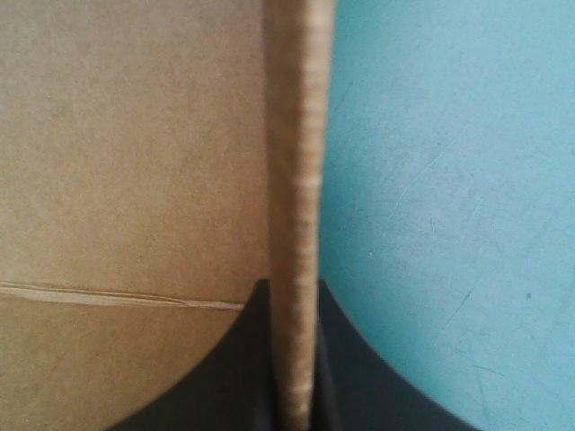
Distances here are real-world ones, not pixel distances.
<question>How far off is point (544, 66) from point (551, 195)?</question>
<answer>9 centimeters</answer>
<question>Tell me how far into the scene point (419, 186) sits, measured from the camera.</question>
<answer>31 centimeters</answer>
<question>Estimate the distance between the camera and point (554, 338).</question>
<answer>28 centimeters</answer>
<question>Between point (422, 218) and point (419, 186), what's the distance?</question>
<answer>2 centimeters</answer>
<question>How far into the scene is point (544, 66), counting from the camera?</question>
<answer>31 centimeters</answer>
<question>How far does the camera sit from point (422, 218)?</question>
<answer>31 centimeters</answer>
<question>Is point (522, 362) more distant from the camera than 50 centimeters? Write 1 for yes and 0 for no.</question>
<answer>0</answer>
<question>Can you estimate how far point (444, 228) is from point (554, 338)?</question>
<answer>9 centimeters</answer>
